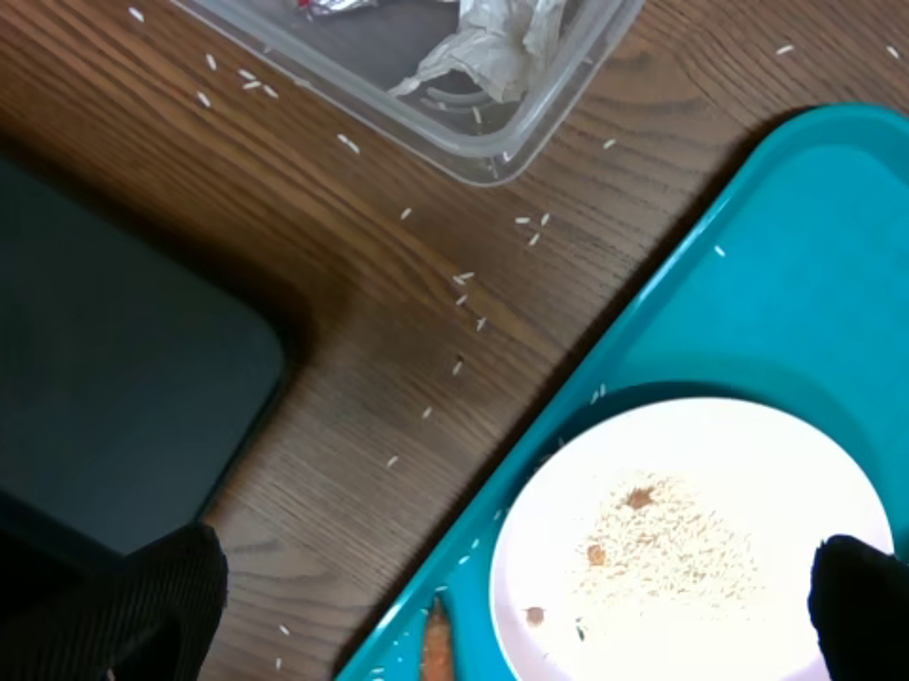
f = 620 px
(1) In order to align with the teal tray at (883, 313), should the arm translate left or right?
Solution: right
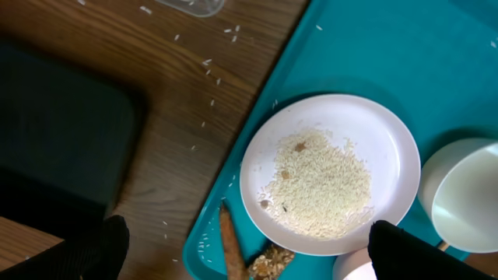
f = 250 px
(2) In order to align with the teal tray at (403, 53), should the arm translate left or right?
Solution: right
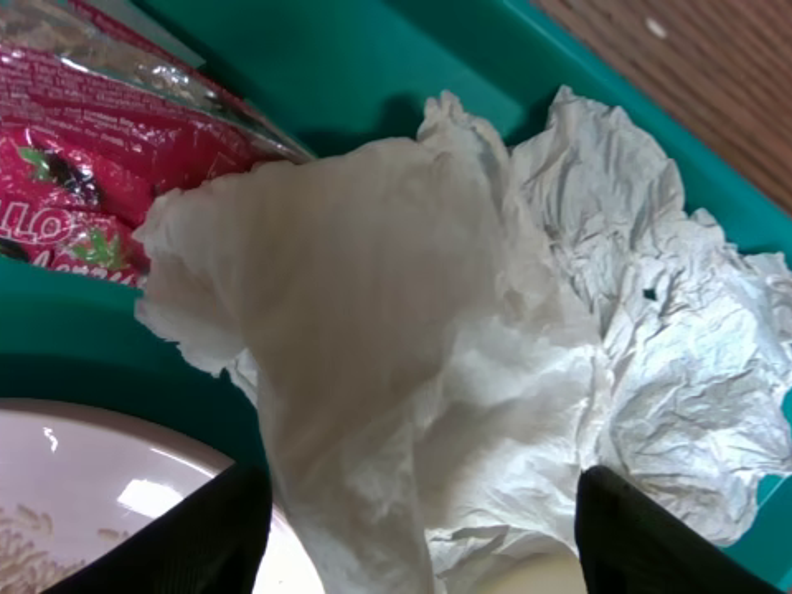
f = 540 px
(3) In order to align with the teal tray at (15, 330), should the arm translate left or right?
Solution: left
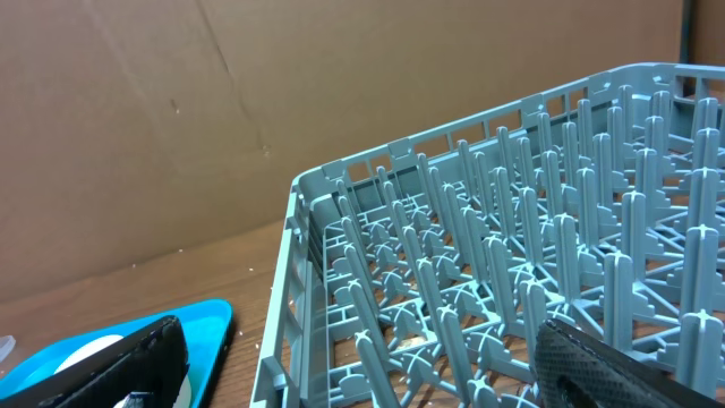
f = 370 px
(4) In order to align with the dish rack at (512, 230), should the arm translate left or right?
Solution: right
